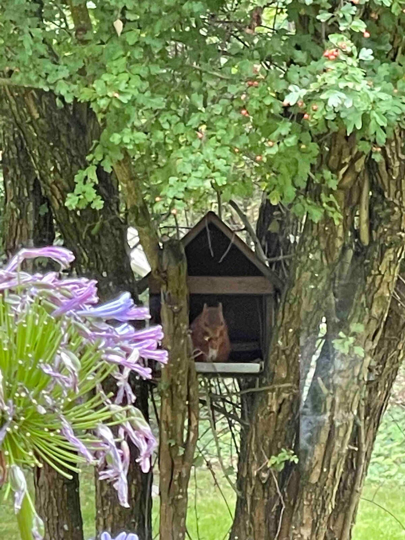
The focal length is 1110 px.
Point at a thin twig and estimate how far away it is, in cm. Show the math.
Pixel: (255, 390)
Opposite edges: (210, 396), (295, 384)
Size in pixels = √((295 − 210)² + (396 − 384)²) = 86 px
Real size ≈ 23.2 cm
Depth = focal length × real size / size in pixels = 1110 × 23.2 / 86 = 299.4 cm
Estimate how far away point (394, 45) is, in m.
2.571
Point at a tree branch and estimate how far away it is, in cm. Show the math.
Pixel: (250, 232)
Opposite edges: (231, 199), (267, 263)
Size in pixels = √((267 − 231)² + (263 − 199)²) = 73 px
Real size ≈ 20.5 cm
Depth = focal length × real size / size in pixels = 1110 × 20.5 / 73 = 311.7 cm
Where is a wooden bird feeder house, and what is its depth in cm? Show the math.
Pixel: (229, 288)
Opposite edges: (199, 221), (258, 372)
Size in pixels = √((258 − 199)² + (372 − 221)²) = 162 px
Real size ≈ 43.7 cm
Depth = focal length × real size / size in pixels = 1110 × 43.7 / 162 = 299.4 cm
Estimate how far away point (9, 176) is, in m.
3.183
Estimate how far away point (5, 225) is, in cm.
320.6
